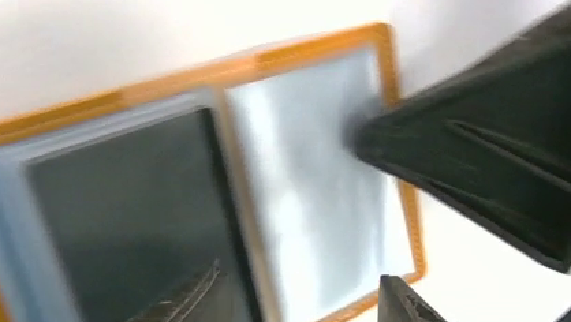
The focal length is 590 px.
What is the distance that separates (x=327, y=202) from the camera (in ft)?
0.699

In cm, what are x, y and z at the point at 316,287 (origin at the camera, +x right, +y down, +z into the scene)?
(1.1, 4.7, 21.6)

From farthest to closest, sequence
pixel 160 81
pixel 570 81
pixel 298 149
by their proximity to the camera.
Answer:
1. pixel 298 149
2. pixel 160 81
3. pixel 570 81

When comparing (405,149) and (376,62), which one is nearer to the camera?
(405,149)

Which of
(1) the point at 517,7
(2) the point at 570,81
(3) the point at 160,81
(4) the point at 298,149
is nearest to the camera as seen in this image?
(2) the point at 570,81

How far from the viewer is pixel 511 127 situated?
17.0 cm

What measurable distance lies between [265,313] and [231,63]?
8.2cm

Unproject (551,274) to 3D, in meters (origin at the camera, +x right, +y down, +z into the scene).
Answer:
(0.142, 0.061, 0.303)

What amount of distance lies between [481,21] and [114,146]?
0.161m

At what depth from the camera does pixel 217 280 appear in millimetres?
134

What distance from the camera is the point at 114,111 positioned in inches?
6.64

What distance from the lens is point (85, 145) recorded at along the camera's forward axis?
15.6 centimetres

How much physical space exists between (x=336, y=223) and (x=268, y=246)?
30 millimetres

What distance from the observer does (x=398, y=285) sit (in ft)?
0.416

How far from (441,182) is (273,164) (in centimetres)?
5.5

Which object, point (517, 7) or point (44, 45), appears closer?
point (44, 45)

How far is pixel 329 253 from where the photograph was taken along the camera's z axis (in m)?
0.217

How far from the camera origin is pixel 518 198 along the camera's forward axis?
0.568 feet

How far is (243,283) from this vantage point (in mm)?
188

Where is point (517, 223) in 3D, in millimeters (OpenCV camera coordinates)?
(69, 19, 172)

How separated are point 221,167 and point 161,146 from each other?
0.020 metres

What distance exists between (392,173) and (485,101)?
0.040m

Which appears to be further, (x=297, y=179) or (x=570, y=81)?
(x=297, y=179)
